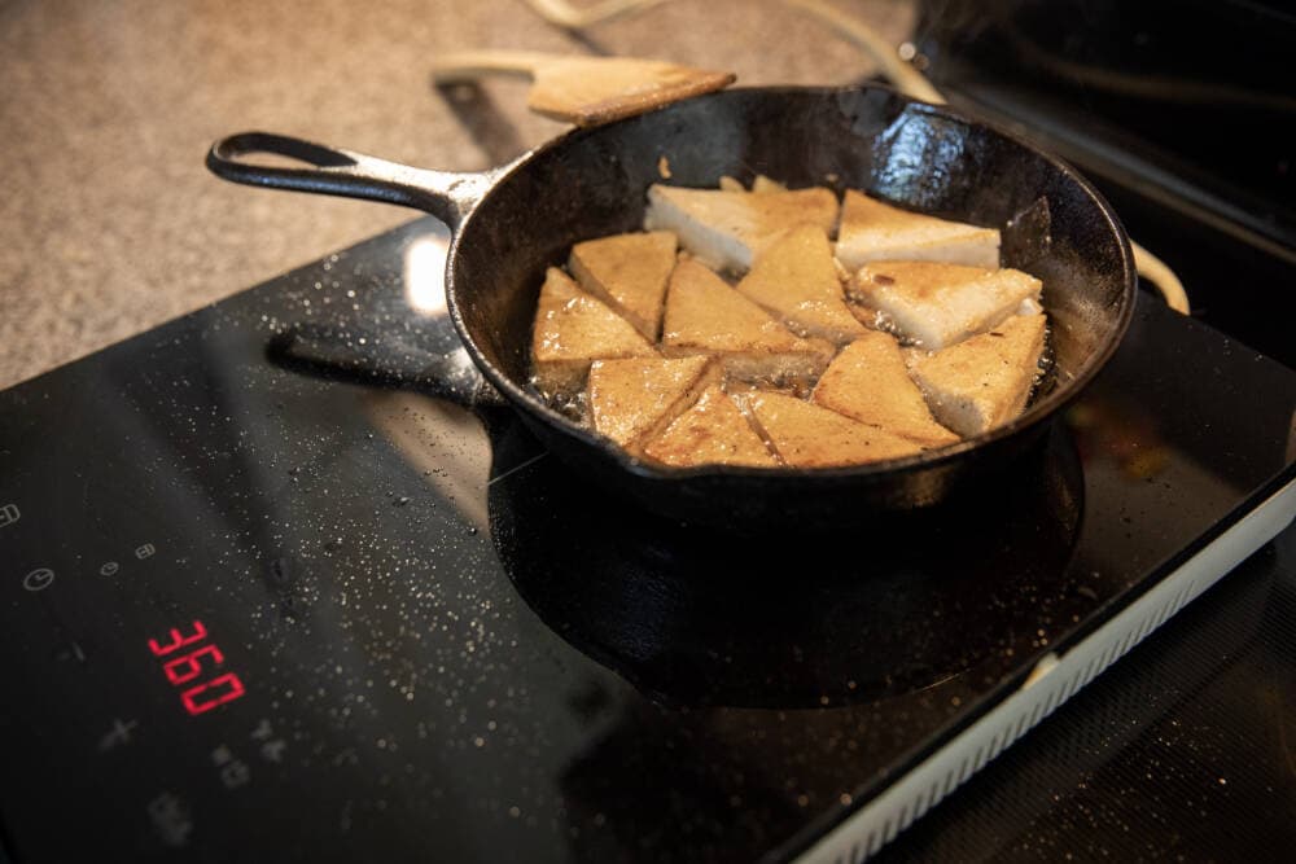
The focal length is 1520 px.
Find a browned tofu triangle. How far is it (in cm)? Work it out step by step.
Position in the image: (822, 434)
Edge pixels: (752, 412), (920, 451)
Size in pixels = √((920 − 752)² + (451 − 412)²) = 172 px
Physical size ≈ 6.3 cm
Depth = focal length × physical size / size in pixels = 1520 × 6.3 / 172 = 55.7 cm
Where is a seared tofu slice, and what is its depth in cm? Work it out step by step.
Position in the image: (735, 219)
Edge pixels: (644, 223), (836, 215)
Size in pixels = √((836 − 644)² + (223 − 215)²) = 192 px
Physical size ≈ 8.5 cm
Depth = focal length × physical size / size in pixels = 1520 × 8.5 / 192 = 67.3 cm
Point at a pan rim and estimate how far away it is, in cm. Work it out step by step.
Position in the image: (804, 473)
Edge pixels: (462, 338), (1135, 292)
Size in pixels = √((1135 − 462)² + (338 − 292)²) = 675 px
Physical size ≈ 22.0 cm
Depth = focal length × physical size / size in pixels = 1520 × 22.0 / 675 = 49.5 cm
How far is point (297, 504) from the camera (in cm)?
56.6
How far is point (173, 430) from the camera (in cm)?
60.0
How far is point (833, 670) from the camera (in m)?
0.506
